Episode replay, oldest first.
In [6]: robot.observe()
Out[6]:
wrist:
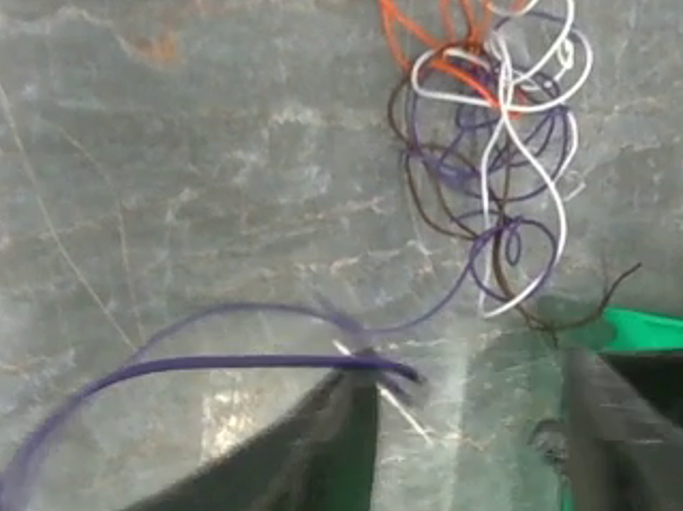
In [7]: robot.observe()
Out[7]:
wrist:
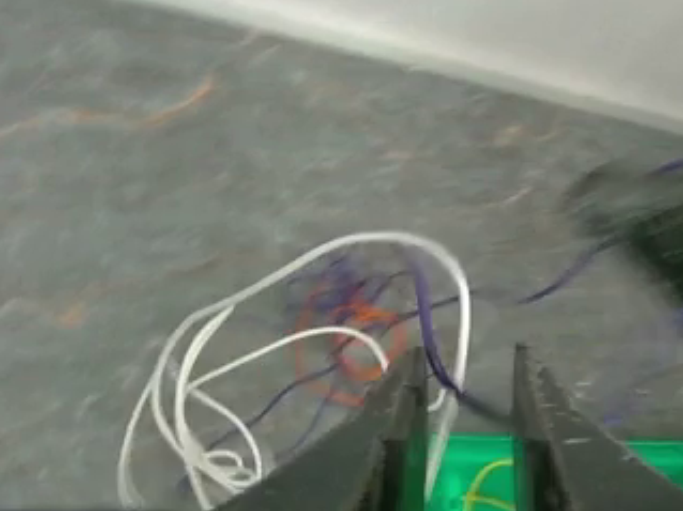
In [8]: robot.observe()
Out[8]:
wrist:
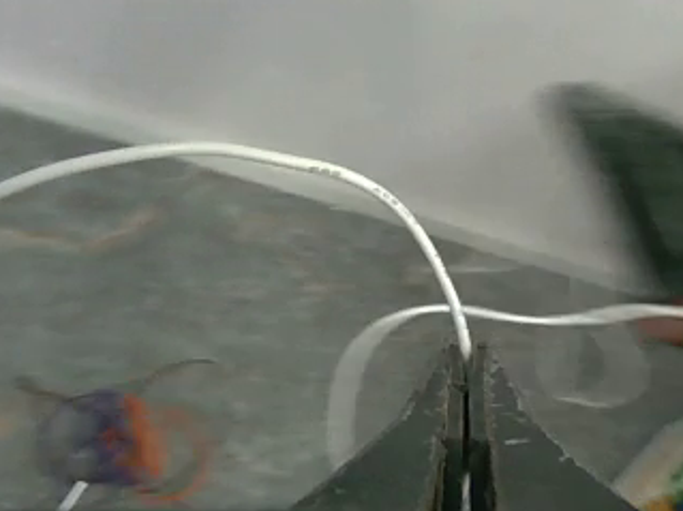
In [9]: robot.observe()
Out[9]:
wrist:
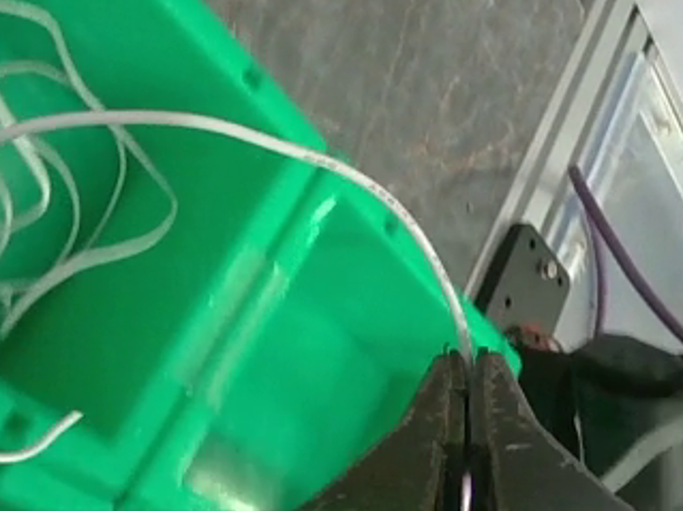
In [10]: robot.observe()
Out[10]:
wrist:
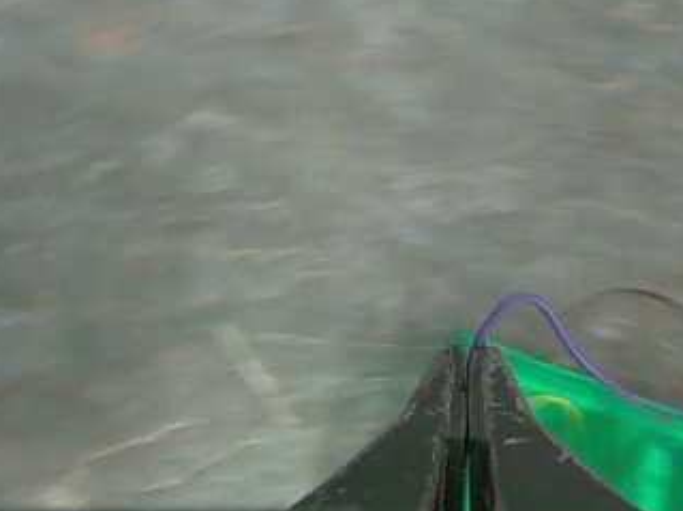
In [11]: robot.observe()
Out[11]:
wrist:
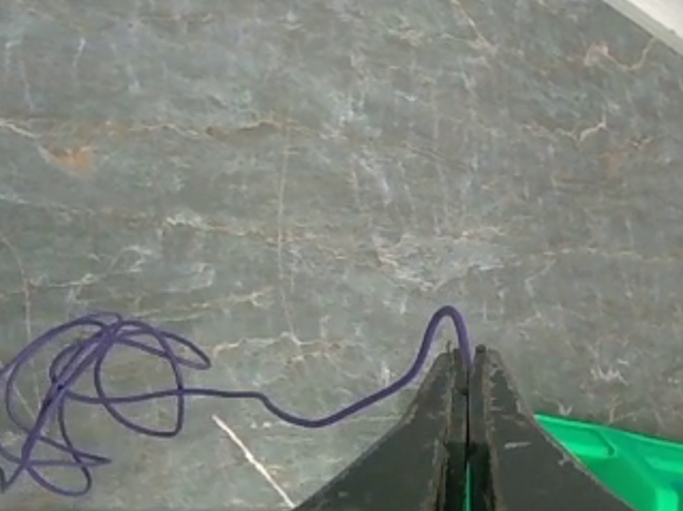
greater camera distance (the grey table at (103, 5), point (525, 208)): Point (525, 208)
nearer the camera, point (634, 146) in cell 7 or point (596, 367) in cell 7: Point (596, 367) in cell 7
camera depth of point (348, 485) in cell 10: 9 cm
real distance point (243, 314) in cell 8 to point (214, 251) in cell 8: 6 cm
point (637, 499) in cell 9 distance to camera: 34 cm
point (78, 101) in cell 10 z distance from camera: 38 cm
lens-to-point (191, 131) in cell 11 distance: 43 cm
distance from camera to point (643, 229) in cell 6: 43 cm
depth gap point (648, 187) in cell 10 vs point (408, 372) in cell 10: 15 cm
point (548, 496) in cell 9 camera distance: 8 cm
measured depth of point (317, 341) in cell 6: 35 cm
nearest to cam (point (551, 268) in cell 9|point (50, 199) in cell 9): Point (50, 199) in cell 9
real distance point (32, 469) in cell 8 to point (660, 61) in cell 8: 59 cm
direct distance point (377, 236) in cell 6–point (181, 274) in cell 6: 8 cm
